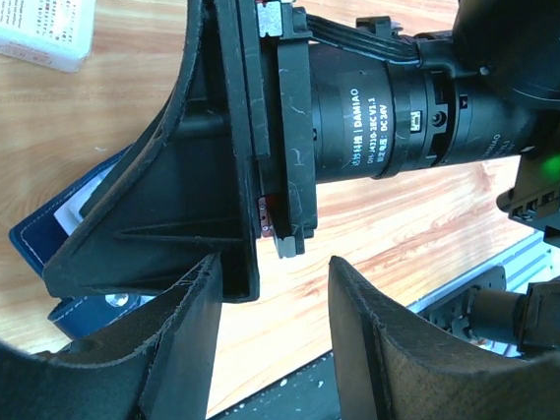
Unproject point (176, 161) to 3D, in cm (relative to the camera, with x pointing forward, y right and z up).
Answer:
(13.9, -3.4, 1.6)

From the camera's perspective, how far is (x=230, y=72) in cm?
11.9

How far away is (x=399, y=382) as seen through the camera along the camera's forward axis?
63 millimetres

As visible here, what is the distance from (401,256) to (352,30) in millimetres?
344

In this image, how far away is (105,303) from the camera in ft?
0.731

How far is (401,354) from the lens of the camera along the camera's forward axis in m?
0.067

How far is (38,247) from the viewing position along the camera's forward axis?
0.681ft

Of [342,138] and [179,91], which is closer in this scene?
[179,91]

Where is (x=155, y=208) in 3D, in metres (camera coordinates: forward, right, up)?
(0.146, -0.043, 0.001)

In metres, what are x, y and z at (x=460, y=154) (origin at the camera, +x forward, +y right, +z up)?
(0.165, 0.070, 0.021)

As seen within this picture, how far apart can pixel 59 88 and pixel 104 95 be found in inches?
1.00

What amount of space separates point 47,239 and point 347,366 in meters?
0.171

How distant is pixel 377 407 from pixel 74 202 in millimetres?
194

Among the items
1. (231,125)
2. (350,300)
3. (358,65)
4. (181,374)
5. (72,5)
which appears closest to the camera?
(181,374)

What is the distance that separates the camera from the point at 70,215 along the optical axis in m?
0.216

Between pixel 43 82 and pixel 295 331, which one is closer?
pixel 43 82

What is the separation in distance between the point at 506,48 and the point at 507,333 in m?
0.445

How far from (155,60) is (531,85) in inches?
8.92

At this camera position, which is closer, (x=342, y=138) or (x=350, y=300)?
(x=350, y=300)

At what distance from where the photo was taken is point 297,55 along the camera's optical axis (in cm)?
12.7

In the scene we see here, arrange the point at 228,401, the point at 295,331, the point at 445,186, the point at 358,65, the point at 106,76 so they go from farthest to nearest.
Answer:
the point at 445,186
the point at 295,331
the point at 228,401
the point at 106,76
the point at 358,65

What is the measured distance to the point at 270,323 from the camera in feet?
1.119

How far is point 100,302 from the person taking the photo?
0.726 feet
